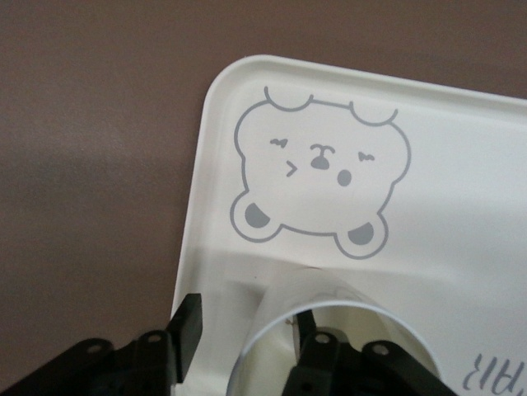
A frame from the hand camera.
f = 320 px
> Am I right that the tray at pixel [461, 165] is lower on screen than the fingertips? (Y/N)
N
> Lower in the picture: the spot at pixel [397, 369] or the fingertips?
the spot at pixel [397, 369]
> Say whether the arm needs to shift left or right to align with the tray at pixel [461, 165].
right
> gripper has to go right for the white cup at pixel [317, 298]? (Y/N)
Y
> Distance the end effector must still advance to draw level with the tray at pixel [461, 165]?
2.8cm
